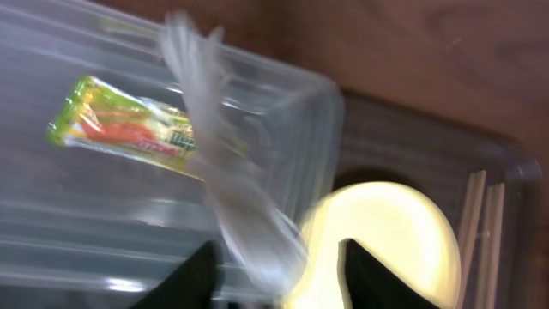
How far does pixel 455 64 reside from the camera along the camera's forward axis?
310 mm

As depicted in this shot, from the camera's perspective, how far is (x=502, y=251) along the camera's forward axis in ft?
1.053

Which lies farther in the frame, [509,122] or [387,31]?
[509,122]

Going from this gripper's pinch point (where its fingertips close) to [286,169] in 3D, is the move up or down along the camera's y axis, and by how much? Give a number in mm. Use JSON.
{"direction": "up", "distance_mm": 21}

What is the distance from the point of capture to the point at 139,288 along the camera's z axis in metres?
0.225

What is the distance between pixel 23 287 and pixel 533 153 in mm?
530

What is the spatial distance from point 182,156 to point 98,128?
0.206 feet

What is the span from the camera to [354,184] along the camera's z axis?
27.4 centimetres

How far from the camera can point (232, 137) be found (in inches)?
9.39

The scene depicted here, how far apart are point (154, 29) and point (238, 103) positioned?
0.299 ft

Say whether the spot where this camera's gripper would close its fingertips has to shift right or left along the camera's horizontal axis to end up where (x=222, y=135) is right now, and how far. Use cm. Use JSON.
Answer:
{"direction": "left", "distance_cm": 4.4}

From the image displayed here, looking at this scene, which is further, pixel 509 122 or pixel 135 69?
pixel 509 122

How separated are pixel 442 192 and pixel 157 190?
0.286m

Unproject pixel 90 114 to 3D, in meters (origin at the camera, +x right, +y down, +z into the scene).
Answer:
(-0.136, -0.030, 0.202)

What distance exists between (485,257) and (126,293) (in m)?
0.371

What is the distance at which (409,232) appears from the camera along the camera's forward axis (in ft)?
0.940

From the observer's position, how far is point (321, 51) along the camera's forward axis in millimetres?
269

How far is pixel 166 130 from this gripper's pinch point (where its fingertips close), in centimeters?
16.1

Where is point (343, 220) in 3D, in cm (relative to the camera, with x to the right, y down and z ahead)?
(6.4, 6.3, 26.8)

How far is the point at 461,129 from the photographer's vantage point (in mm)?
300

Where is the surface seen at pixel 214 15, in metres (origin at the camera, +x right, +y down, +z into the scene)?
(-0.055, -0.123, 0.245)

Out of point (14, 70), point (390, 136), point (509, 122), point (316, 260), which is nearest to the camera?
point (14, 70)

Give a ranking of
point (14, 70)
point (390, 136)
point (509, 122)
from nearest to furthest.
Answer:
1. point (14, 70)
2. point (390, 136)
3. point (509, 122)

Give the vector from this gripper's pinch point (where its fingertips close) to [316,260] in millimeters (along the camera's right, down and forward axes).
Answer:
(38, 66, 167)

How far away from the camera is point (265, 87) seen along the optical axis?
25.3 centimetres

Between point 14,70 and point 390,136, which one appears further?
point 390,136

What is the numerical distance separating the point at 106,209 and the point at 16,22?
0.150 metres
